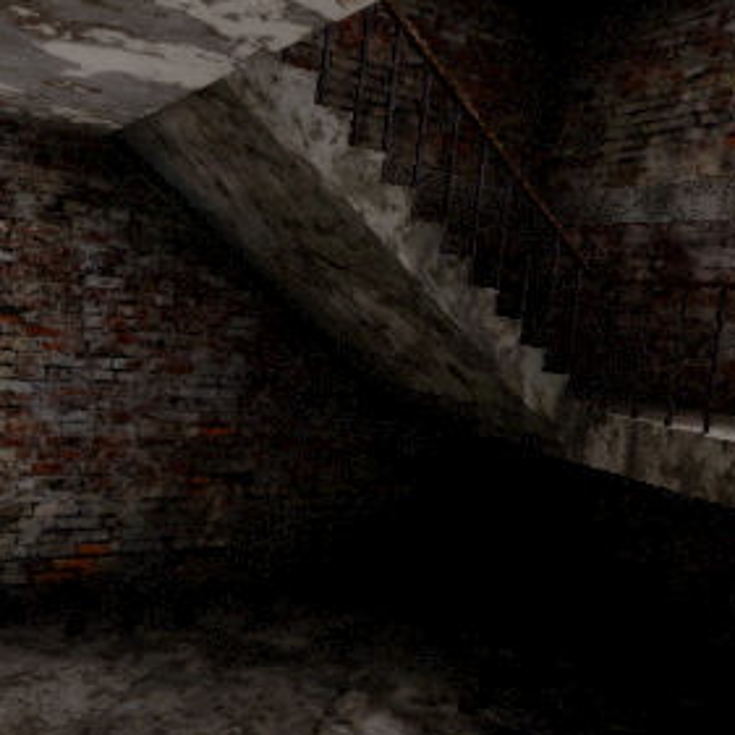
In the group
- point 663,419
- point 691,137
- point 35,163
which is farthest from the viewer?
point 691,137

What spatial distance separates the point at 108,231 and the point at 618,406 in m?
3.65

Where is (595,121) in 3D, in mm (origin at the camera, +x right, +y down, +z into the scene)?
(1978, -2146, 7211)

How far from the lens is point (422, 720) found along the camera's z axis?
4.72 meters

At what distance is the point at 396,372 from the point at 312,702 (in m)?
2.34

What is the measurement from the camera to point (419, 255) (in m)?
4.22

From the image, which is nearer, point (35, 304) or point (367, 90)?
point (35, 304)

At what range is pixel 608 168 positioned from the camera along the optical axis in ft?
23.1

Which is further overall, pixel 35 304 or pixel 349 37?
pixel 349 37

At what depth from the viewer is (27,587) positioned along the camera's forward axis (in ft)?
18.9

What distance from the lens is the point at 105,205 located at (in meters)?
5.73

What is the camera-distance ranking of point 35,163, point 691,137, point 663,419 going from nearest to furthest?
point 663,419 < point 35,163 < point 691,137

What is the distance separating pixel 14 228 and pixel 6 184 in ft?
0.94

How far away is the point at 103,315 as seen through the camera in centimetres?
581

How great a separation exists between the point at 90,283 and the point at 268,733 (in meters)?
3.14

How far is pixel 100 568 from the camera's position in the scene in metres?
6.00

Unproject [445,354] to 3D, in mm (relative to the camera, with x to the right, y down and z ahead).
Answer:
(482, -88, 5120)

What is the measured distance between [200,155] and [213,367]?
1819 millimetres

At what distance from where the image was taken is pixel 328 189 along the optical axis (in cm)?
400

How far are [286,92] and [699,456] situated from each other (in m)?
2.73

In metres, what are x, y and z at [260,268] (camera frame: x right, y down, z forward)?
(-0.78, -0.73, 6.09)

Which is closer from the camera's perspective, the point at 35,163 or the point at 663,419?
the point at 663,419

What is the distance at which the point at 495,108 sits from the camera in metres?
7.33
